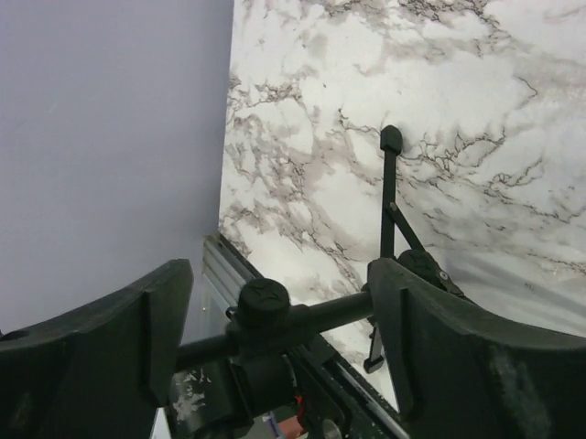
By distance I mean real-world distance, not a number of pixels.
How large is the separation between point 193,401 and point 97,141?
0.358 meters

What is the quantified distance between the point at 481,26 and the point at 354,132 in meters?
0.119

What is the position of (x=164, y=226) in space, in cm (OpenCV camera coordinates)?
(-21.2, 0.8, 57.9)

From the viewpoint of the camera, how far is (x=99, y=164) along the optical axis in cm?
49.2

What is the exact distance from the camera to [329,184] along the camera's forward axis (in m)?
0.339

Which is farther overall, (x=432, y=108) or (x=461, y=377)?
(x=432, y=108)

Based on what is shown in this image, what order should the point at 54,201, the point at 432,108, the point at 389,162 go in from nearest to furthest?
the point at 432,108, the point at 389,162, the point at 54,201

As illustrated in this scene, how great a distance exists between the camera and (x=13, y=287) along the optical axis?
0.492m

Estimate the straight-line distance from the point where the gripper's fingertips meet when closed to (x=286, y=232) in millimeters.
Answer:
261

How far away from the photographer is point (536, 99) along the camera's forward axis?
0.188 metres

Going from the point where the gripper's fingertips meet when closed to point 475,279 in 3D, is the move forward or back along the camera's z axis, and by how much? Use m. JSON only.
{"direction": "forward", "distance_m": 0.077}

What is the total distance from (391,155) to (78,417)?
0.791ft

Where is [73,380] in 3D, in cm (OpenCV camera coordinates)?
(-4.3, 3.1, 6.9)

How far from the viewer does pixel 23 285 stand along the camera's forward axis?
498mm

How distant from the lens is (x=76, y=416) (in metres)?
0.071

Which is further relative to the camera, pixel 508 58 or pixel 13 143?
pixel 13 143

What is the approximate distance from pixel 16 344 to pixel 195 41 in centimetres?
51.8

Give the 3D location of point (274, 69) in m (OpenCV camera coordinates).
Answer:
(-0.024, -0.169, 0.399)

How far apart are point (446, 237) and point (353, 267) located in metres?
0.099

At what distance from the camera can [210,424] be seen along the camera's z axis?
0.322 metres

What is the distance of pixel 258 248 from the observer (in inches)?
18.56

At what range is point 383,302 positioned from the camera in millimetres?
130

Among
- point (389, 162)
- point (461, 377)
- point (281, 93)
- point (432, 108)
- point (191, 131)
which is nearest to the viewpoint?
point (461, 377)

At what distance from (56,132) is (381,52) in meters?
0.411

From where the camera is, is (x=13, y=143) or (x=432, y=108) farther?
(x=13, y=143)

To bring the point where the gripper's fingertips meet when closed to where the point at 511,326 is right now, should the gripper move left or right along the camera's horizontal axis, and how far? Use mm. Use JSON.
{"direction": "right", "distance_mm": 53}

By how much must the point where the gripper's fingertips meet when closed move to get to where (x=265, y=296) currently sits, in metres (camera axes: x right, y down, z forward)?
(-0.008, 0.015, 0.014)
